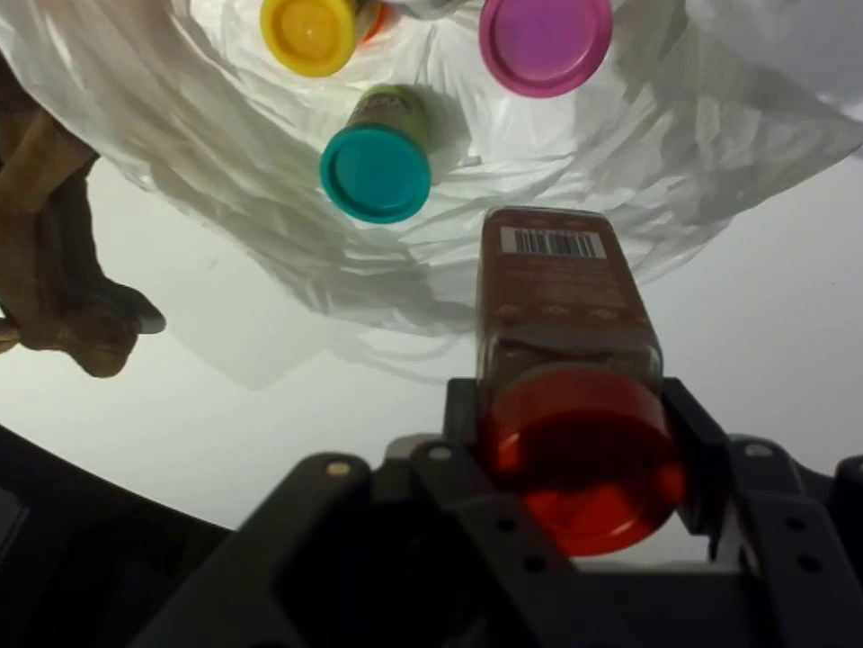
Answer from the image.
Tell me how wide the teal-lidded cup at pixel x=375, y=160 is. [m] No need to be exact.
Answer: About 0.05 m.
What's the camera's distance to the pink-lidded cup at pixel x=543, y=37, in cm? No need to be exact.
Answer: About 25 cm.
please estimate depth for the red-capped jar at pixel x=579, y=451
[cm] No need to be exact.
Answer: About 14 cm.
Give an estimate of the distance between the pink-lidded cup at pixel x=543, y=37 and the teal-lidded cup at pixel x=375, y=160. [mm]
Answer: About 88 mm.
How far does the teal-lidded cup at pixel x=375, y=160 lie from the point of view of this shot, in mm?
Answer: About 295 mm.
